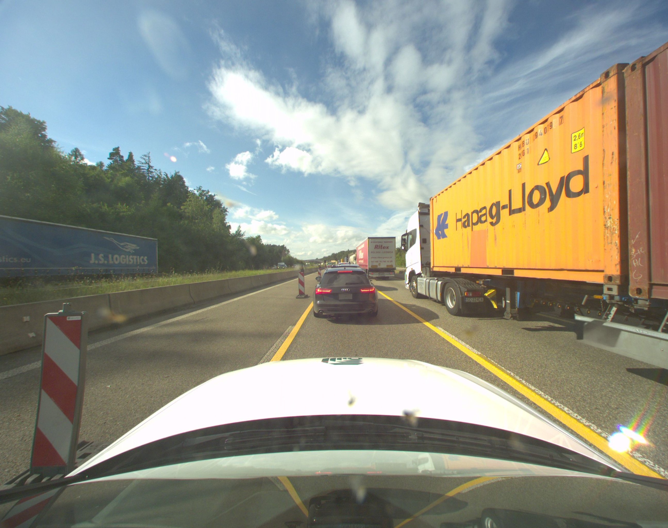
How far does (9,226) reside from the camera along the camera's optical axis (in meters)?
13.1

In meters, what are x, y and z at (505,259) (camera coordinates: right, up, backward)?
(3.32, 0.06, -4.98)

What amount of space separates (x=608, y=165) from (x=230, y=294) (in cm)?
1414

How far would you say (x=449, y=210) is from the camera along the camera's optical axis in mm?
7454

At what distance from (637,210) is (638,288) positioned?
2.78 feet

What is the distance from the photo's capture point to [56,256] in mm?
15221

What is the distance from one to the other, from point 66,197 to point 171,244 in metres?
15.2

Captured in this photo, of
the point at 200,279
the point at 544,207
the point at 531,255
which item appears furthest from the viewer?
the point at 200,279

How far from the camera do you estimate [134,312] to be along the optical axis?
7322 millimetres

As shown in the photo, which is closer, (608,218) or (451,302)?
(608,218)

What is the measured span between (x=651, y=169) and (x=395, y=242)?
20.2 meters

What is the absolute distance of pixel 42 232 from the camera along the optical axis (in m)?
14.5

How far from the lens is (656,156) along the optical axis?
2.60 m

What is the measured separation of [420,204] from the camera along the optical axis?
10.4 metres

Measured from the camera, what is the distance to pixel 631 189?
280cm

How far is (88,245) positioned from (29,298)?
15.0m

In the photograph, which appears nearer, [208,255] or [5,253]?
[5,253]

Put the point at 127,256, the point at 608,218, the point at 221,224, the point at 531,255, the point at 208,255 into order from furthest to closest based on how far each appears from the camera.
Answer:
the point at 221,224 > the point at 208,255 > the point at 127,256 > the point at 531,255 > the point at 608,218

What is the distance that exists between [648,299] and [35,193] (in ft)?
116

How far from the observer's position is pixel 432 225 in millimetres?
8752

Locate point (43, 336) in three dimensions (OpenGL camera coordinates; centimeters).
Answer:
(-599, -148, -508)

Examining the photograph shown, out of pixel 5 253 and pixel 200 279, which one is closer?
pixel 200 279

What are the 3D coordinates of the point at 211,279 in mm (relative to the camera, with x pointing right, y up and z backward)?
(-6410, -860, -12634)
